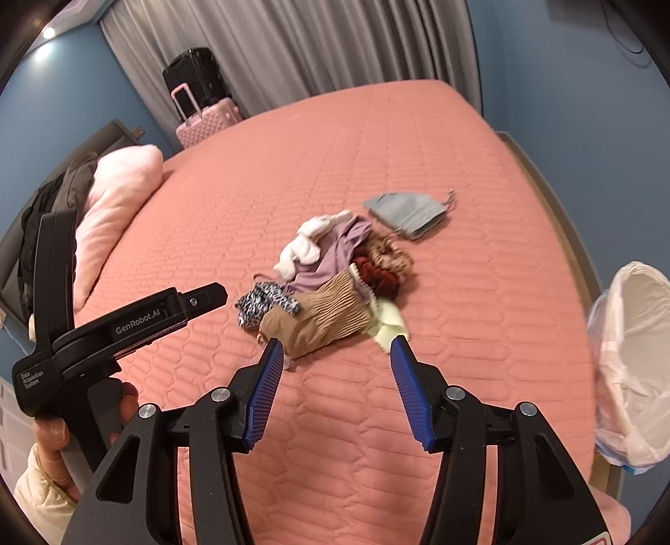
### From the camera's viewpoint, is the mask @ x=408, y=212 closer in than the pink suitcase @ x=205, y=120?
yes

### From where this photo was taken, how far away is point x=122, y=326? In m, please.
0.099

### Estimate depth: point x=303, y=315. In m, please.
0.226

